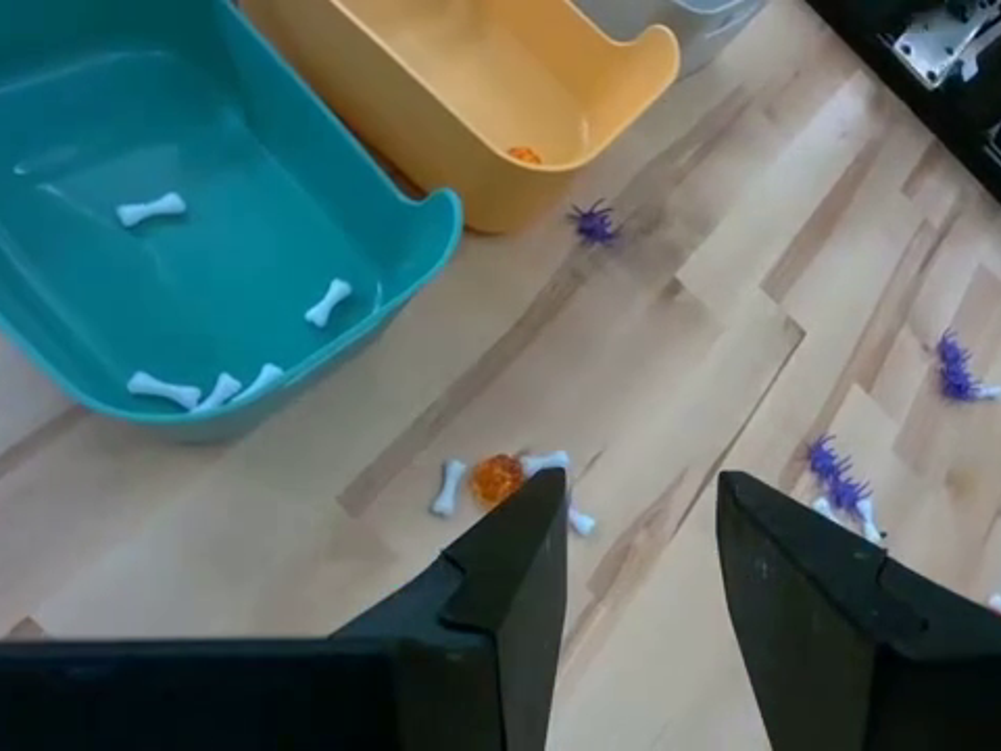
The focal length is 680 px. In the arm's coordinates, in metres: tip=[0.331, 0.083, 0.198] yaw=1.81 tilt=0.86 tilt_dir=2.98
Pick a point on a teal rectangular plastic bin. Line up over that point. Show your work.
Teal rectangular plastic bin: pixel (99, 105)
Going straight down, the gripper lands at: (409, 612)
Gap right in the image ≈ -0.160 m
Gap up in the image ≈ 0.203 m
Image right, in the arm's axes = (cos(yaw), sin(yaw)) = (cos(1.81), sin(1.81)) = (-0.237, 0.972)
Image up, in the arm's axes = (-sin(yaw), cos(yaw)) = (-0.972, -0.237)
Move = gap right × image right + gap up × image up = -0.160 × (-0.237, 0.972) + 0.203 × (-0.972, -0.237) = (-0.159, -0.204) m
New position = tip + move = (0.331, 0.083) + (-0.159, -0.204) = (0.172, -0.121) m
Length of the move = √((-0.159)² + (-0.204)²) = 0.259 m
Lined up already (within 0.02 m)? 0.259 ≥ 0.02, so no
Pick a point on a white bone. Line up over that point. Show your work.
White bone: pixel (338, 291)
Going straight down, the gripper lands at: (409, 612)
Gap right in the image ≈ -0.049 m
Gap up in the image ≈ 0.134 m
Image right, in the arm's axes = (cos(yaw), sin(yaw)) = (cos(1.81), sin(1.81)) = (-0.237, 0.972)
Image up, in the arm's axes = (-sin(yaw), cos(yaw)) = (-0.972, -0.237)
Move = gap right × image right + gap up × image up = -0.049 × (-0.237, 0.972) + 0.134 × (-0.972, -0.237) = (-0.119, -0.079) m
New position = tip + move = (0.331, 0.083) + (-0.119, -0.079) = (0.212, 0.004) m
Length of the move = √((-0.119)² + (-0.079)²) = 0.143 m
Lined up already (within 0.02 m)? 0.143 ≥ 0.02, so no
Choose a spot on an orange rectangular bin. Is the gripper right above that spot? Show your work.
Orange rectangular bin: pixel (482, 86)
Going straight down, the gripper lands at: (409, 612)
Gap right in the image ≈ 0.007 m
Gap up in the image ≈ 0.282 m
Image right, in the arm's axes = (cos(yaw), sin(yaw)) = (cos(1.81), sin(1.81)) = (-0.237, 0.972)
Image up, in the arm's axes = (-sin(yaw), cos(yaw)) = (-0.972, -0.237)
Move = gap right × image right + gap up × image up = 0.007 × (-0.237, 0.972) + 0.282 × (-0.972, -0.237) = (-0.276, -0.060) m
New position = tip + move = (0.331, 0.083) + (-0.276, -0.060) = (0.055, 0.023) m
Length of the move = √((-0.276)² + (-0.060)²) = 0.282 m
Lined up (within 0.02 m)? 0.282 ≥ 0.02, so no
